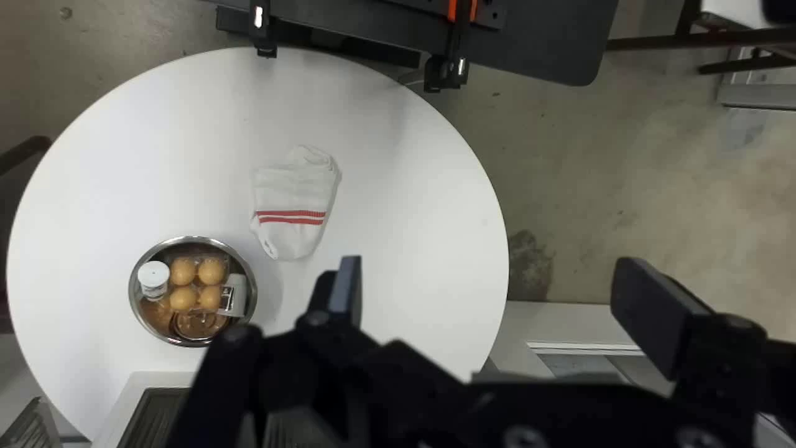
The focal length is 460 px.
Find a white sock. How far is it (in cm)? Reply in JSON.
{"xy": [289, 186], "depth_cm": 77.6}
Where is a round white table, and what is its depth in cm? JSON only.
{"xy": [411, 218], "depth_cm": 84.8}
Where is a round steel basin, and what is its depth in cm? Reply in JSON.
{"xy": [193, 246], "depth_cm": 77.7}
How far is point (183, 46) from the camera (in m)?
1.312
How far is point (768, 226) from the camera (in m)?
1.945
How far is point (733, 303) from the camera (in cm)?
201.9
